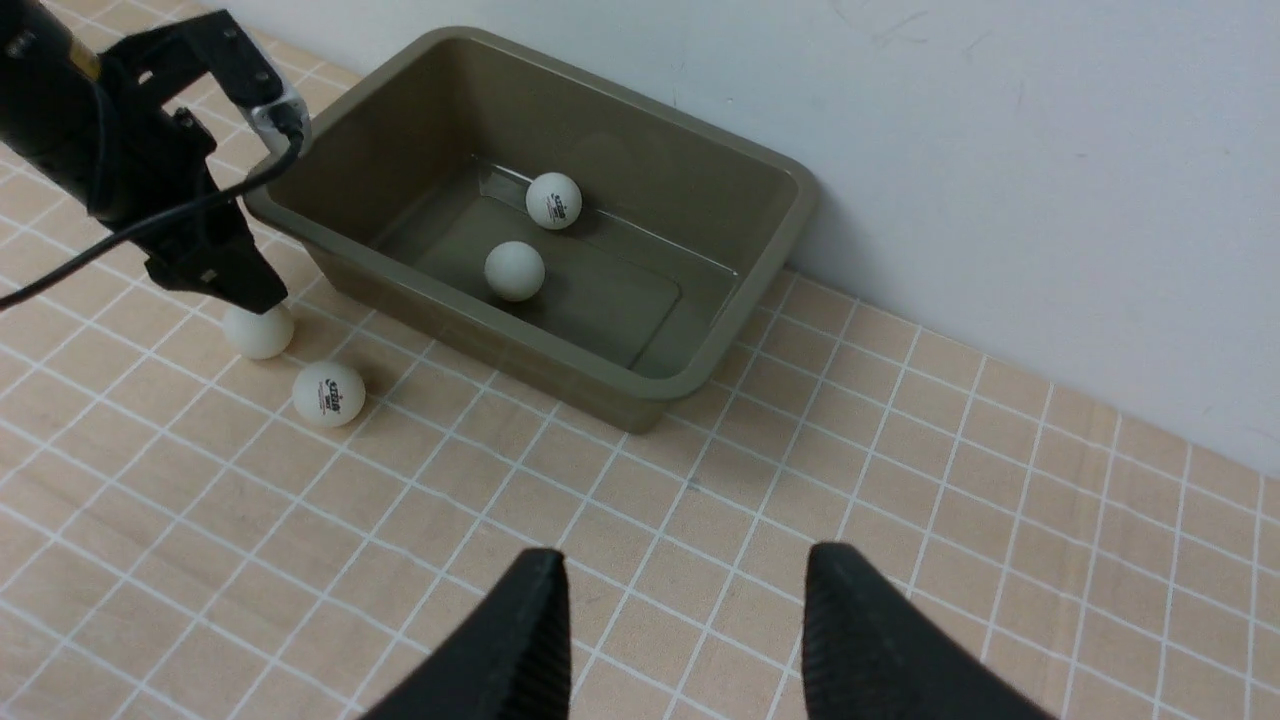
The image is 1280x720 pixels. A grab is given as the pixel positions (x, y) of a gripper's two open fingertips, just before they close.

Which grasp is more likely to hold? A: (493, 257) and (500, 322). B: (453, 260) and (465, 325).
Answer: A

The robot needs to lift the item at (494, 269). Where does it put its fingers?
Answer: [[458, 296], [571, 279]]

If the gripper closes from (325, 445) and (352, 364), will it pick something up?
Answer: No

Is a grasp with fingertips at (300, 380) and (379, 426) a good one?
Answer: Yes

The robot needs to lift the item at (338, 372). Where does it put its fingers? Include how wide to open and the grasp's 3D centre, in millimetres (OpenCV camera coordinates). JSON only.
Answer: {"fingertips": [[283, 403], [376, 427]], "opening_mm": 58, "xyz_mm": [-196, 23, 540]}

